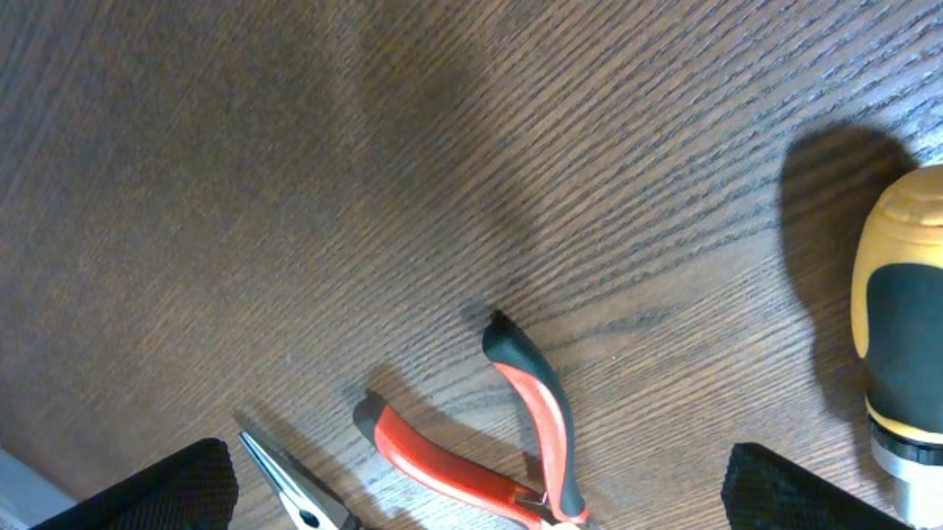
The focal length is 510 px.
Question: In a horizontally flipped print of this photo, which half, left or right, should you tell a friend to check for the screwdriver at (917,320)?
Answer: left

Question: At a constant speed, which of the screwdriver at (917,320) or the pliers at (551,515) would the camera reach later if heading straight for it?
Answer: the pliers

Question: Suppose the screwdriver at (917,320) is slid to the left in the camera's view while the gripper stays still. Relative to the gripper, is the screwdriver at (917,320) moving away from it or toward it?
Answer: toward it

